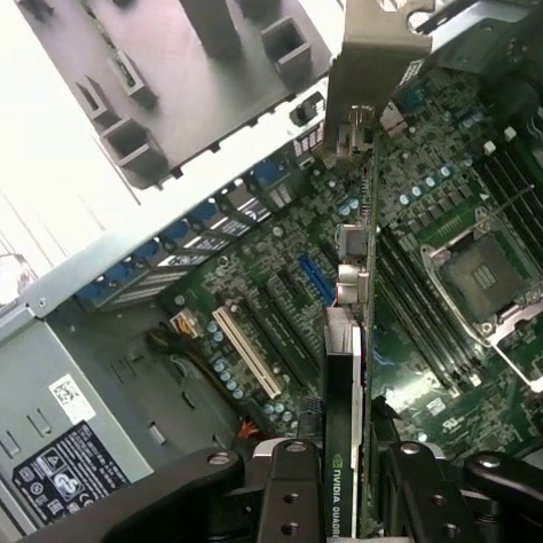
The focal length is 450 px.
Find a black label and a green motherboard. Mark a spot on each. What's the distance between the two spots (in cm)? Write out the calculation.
Black label: pixel (68, 470), depth ≈ 23.3 cm
Green motherboard: pixel (244, 280), depth ≈ 37.8 cm
Offset in the image plane ≈ 11.8 cm
Depth offset = 37.8 - 23.3 = 14.5 cm
Straight-line distance = √(offset in the image plane² + depth offset²) = √(11.8² + 14.5²) = 18.7 cm
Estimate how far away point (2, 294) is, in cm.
25.4
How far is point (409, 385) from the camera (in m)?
0.379
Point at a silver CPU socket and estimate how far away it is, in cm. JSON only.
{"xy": [490, 280], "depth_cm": 37.7}
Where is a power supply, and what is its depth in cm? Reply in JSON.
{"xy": [4, 382], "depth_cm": 23.1}
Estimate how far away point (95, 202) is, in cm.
39.3
